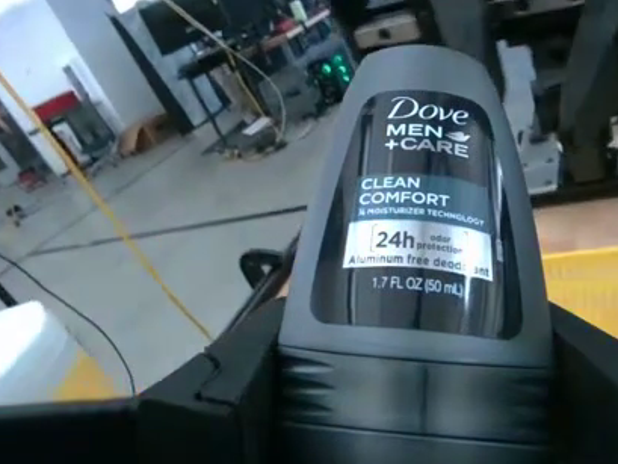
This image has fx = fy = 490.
[request] Distance to pixel (192, 263) exceeds distance to pixel (372, 3) by how much? Use a full sentence.
[reply] In this image, pixel (192, 263) is behind pixel (372, 3) by roughly 2839 mm.
[request] Which of the two, pixel (197, 30) or pixel (117, 395), is further from the camera? Use a full sentence.
[reply] Of pixel (197, 30) and pixel (117, 395), the one farther from the camera is pixel (197, 30).
[request] Taking depth into account, what's the distance between pixel (117, 395) and pixel (192, 263)? Use a full sentence.
[reply] Pixel (117, 395) and pixel (192, 263) are 2819 mm apart.
[request] Camera distance of pixel (41, 293)? Use a full sentence.
[reply] The distance from the camera to pixel (41, 293) is 3769 mm.
[request] Along the viewing direction, how far away is pixel (605, 417)? Use a full sentence.
[reply] The distance from the camera to pixel (605, 417) is 67 mm.
[request] Can you estimate how far pixel (372, 3) is from pixel (488, 52)? Use a full sentence.
[reply] The vector from pixel (488, 52) to pixel (372, 3) has a length of 79 mm.
